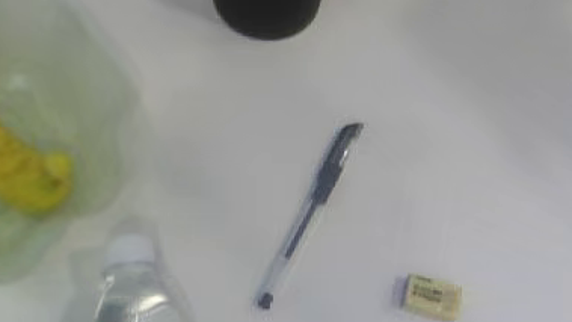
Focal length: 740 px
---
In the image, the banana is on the left.
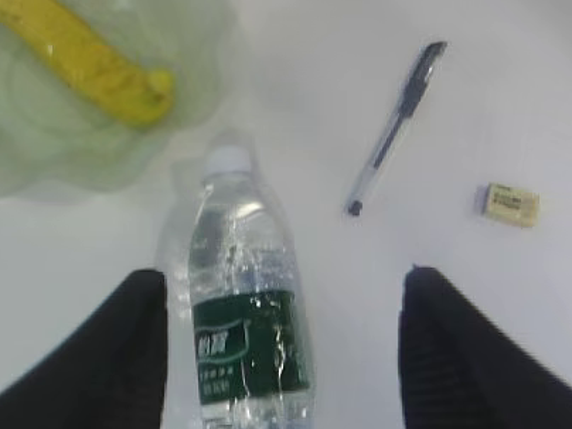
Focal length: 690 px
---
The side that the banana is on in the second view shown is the left.
